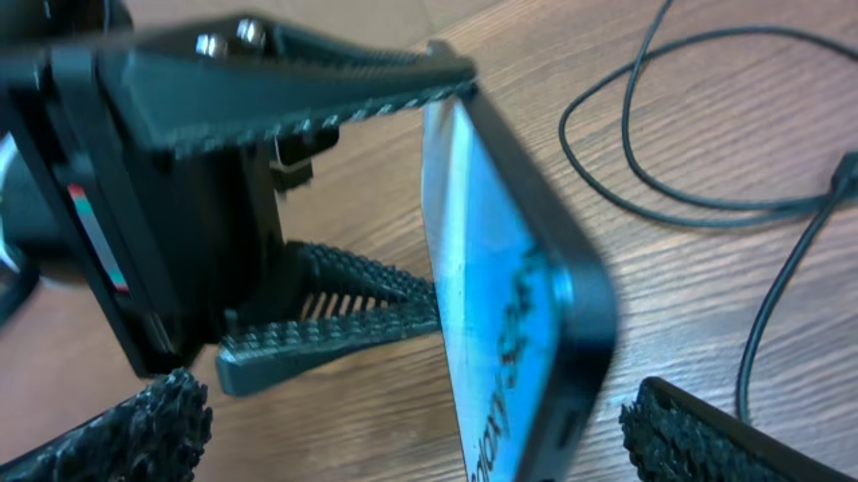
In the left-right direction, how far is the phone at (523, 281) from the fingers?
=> Right 0.014 m
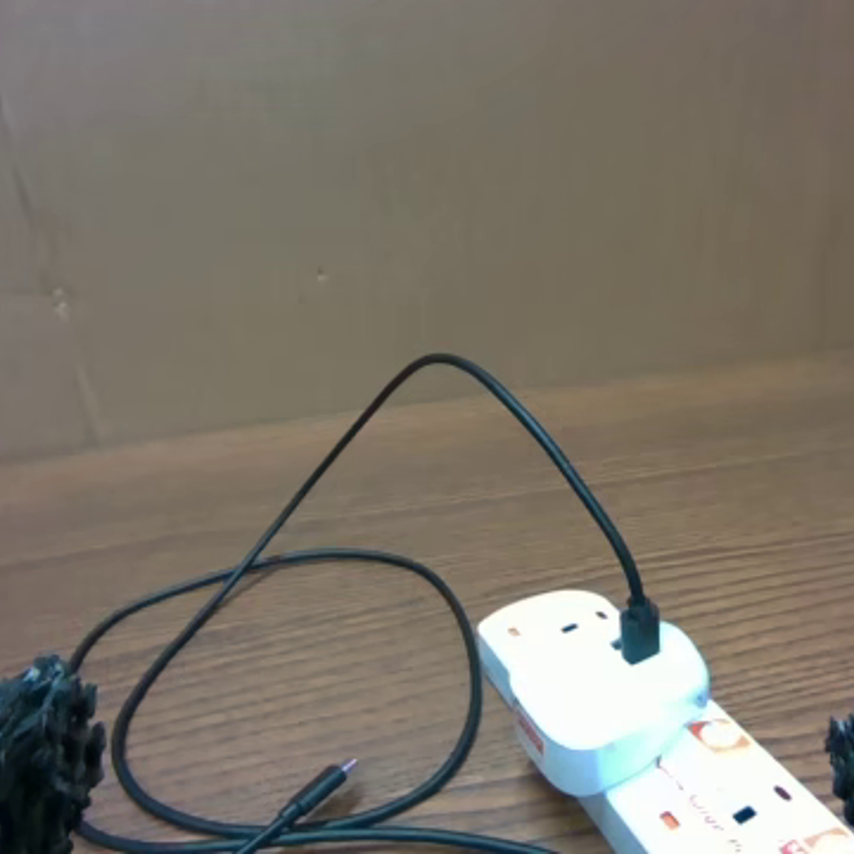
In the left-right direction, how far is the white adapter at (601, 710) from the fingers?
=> Right 0.039 m
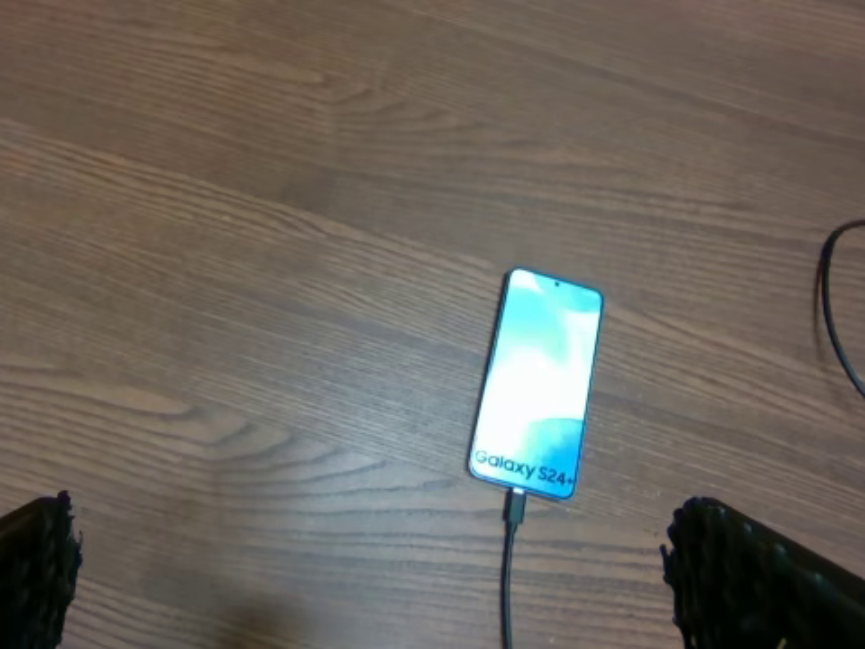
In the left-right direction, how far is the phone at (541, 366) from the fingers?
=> Right 0.132 m
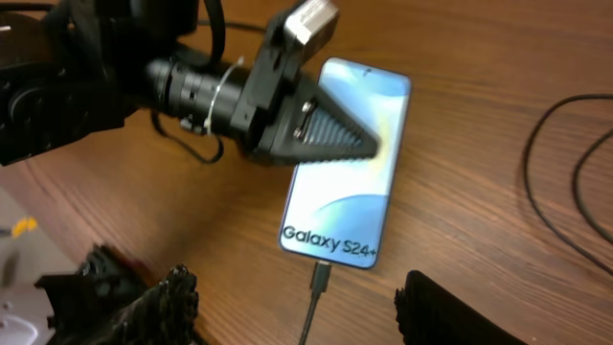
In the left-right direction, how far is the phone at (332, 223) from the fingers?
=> Right 0.020 m
